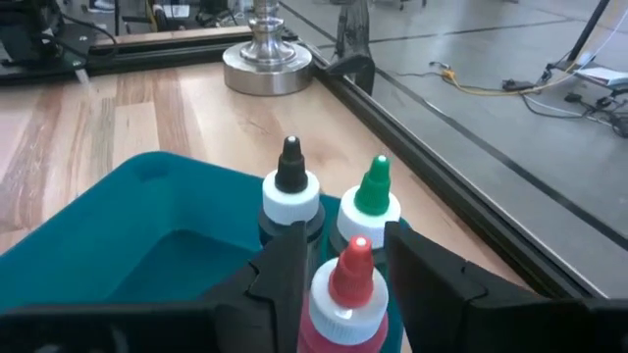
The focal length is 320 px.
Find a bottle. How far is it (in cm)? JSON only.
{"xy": [290, 185], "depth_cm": 13.9}
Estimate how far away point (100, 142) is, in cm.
33.2
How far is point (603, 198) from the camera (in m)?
1.57
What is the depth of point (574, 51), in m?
2.58
